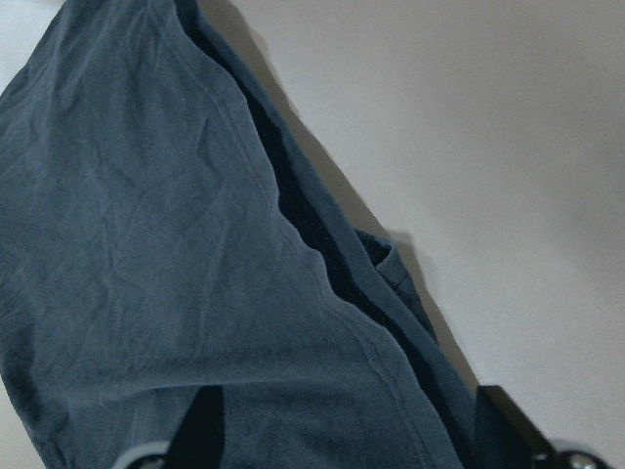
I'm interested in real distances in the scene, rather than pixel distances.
<question>Find the distance between point (x=4, y=261) and point (x=424, y=59).</question>
<answer>39.6 centimetres</answer>
<question>How far off is point (x=33, y=365) from point (x=593, y=149)?</question>
<answer>44.4 centimetres</answer>
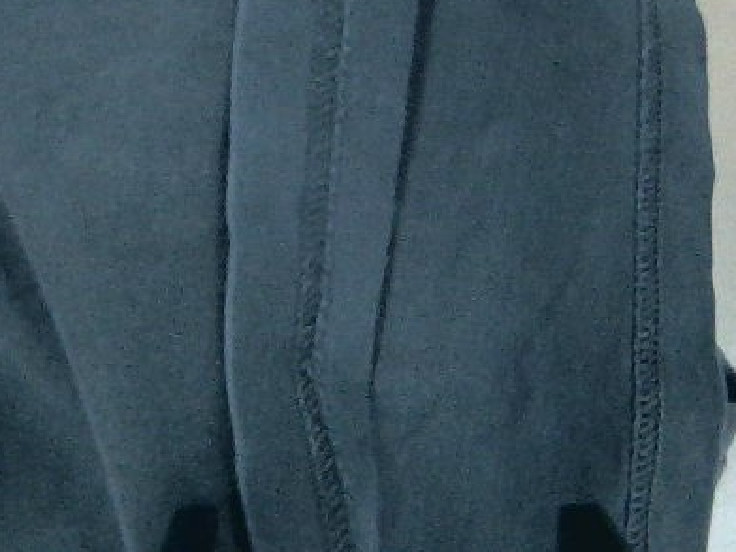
<question>Find the distance between point (x=279, y=541) and point (x=328, y=170).</question>
<answer>7.2 centimetres</answer>
<question>How far off is point (x=607, y=104) from point (x=334, y=387)?</question>
<answer>8.9 centimetres</answer>
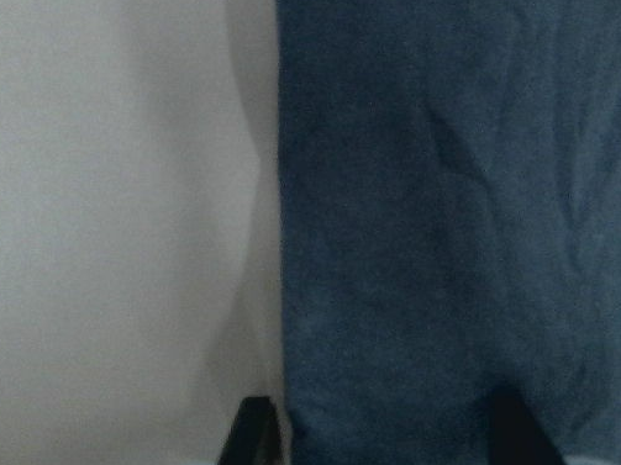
<question>Find the distance between point (x=616, y=366) and point (x=327, y=141).</question>
<answer>10.3 centimetres</answer>
<question>How far off is point (x=398, y=440) from point (x=203, y=185)?</question>
<answer>8.3 centimetres</answer>
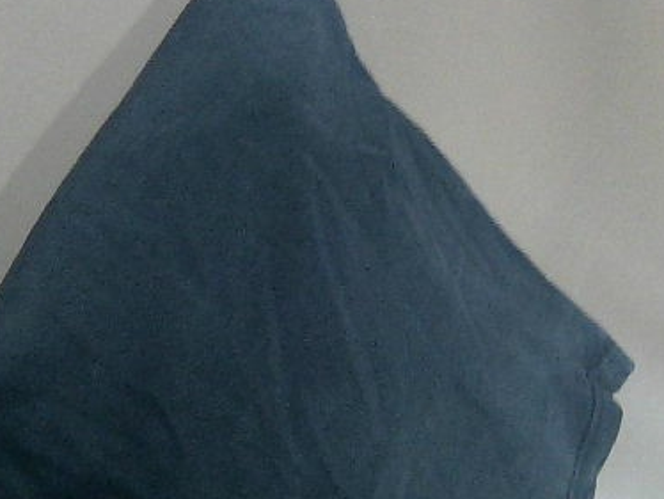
<question>Find the distance between point (x=510, y=348) and point (x=194, y=272).</question>
<answer>19.2 centimetres</answer>
<question>How far off is point (x=25, y=20) from point (x=606, y=114)?</question>
<answer>35.4 centimetres</answer>
